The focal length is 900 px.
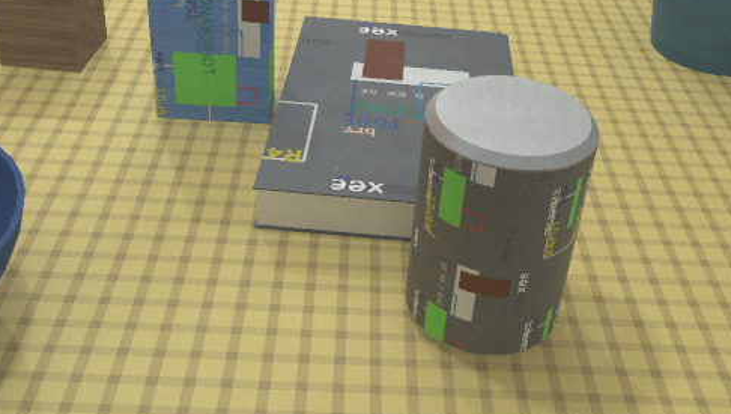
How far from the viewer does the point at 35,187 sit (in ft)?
1.635

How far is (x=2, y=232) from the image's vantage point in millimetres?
416

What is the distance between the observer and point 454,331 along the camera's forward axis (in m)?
0.406

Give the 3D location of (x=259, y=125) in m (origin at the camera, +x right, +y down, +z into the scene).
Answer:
(-0.066, -0.051, 0.563)

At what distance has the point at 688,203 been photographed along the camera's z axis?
521mm

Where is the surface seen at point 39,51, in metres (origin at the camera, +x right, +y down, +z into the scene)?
(-0.216, -0.103, 0.595)

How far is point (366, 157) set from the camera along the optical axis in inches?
19.43

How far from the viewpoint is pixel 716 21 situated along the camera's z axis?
2.057 feet

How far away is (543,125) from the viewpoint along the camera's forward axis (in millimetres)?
369

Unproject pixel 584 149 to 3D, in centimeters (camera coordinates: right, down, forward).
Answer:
(8.8, -2.3, 35.9)

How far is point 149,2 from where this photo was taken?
51.6cm

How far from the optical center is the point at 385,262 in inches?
18.26
